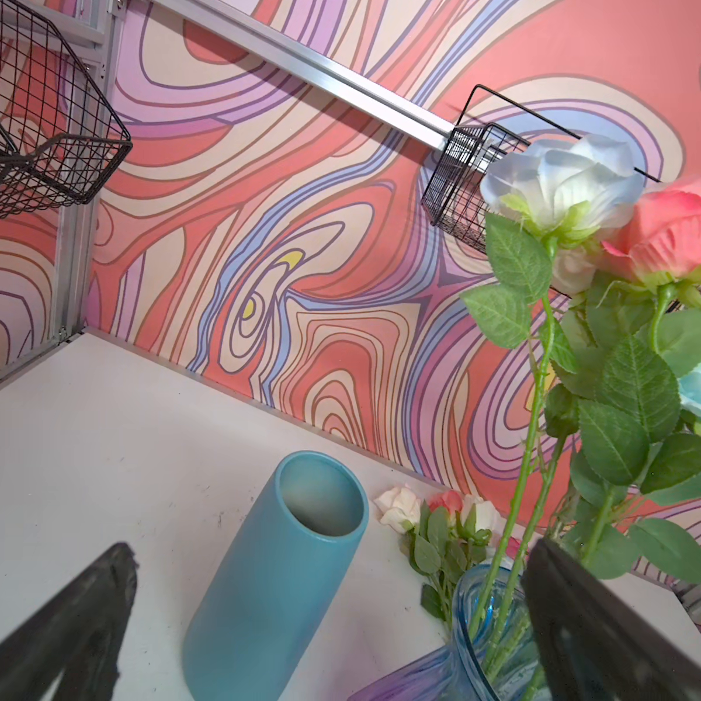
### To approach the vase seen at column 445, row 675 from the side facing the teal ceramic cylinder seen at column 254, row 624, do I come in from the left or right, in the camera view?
left

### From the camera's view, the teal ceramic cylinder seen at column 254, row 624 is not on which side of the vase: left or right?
right

